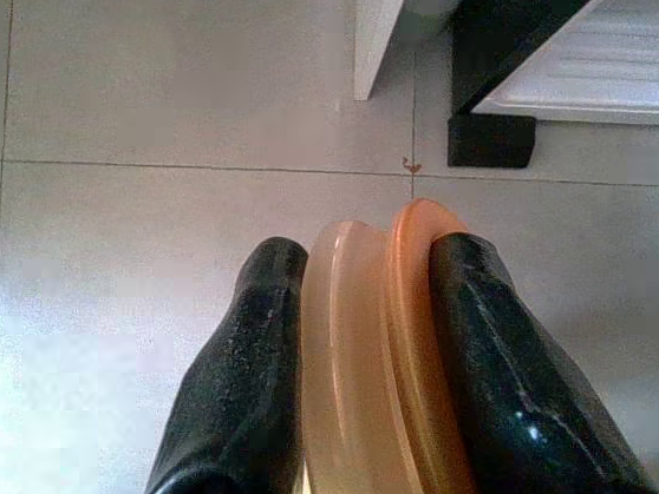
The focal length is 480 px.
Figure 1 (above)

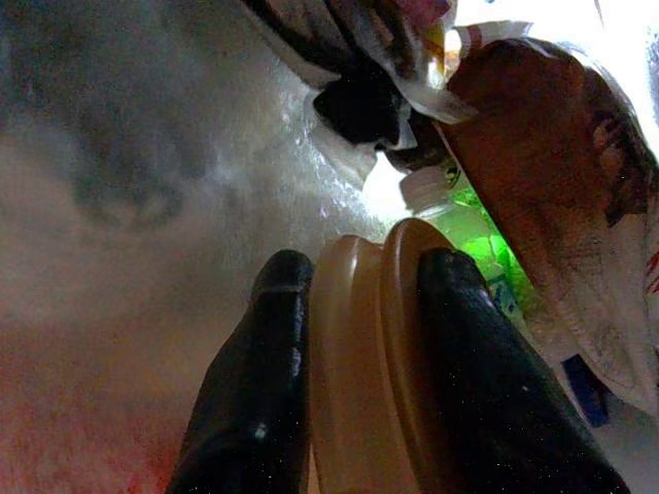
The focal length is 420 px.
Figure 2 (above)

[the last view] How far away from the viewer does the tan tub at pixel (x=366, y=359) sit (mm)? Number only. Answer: 69
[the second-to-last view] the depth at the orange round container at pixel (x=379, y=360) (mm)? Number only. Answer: 78
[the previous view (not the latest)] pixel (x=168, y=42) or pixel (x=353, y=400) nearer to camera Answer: pixel (x=353, y=400)
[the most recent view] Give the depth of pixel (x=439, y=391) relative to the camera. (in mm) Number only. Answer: 64
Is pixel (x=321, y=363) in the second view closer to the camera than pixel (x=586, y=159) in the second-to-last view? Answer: yes
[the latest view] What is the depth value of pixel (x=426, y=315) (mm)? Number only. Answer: 73
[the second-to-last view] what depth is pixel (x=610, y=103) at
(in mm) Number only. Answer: 652
